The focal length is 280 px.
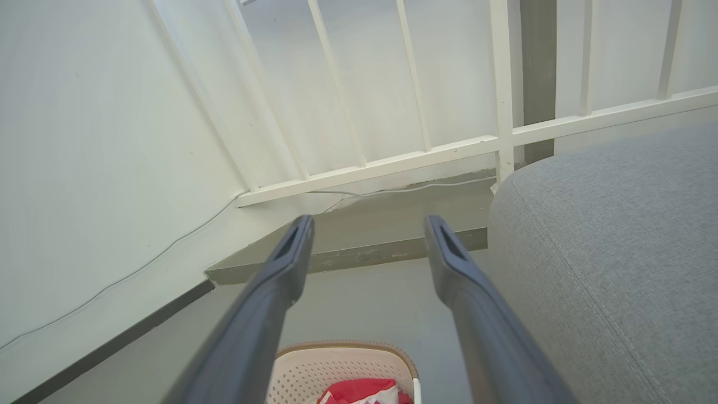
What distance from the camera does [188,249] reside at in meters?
0.874

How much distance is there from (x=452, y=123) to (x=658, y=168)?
27.18 inches

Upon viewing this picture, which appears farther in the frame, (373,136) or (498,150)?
(373,136)

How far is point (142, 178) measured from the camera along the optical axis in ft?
2.490

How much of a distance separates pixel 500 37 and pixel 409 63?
0.208 meters

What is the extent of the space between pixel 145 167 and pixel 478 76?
102.9 cm

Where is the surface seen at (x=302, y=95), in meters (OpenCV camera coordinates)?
(-0.193, -0.371, 0.945)

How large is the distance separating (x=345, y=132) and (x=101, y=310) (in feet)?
3.093

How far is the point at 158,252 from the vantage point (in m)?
0.826

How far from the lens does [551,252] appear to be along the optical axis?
28.7cm

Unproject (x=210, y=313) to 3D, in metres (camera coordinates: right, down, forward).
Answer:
(-0.461, 0.347, 0.840)

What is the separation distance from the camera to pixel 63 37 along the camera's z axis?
1.941 ft

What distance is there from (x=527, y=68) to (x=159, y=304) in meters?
1.376

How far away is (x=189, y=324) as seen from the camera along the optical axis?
82.6 centimetres

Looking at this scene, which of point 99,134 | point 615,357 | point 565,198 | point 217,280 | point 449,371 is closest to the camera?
point 615,357

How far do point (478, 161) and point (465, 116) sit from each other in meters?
0.157

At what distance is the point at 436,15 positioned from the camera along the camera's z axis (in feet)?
2.557

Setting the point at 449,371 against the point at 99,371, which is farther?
the point at 99,371

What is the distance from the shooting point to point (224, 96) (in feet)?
2.717

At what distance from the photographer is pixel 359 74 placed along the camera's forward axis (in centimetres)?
90.2

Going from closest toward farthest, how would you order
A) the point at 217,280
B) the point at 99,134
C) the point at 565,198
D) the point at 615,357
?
1. the point at 615,357
2. the point at 565,198
3. the point at 99,134
4. the point at 217,280

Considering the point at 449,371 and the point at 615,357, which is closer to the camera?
the point at 615,357

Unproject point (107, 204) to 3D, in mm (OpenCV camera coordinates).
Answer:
(-686, 7, 724)
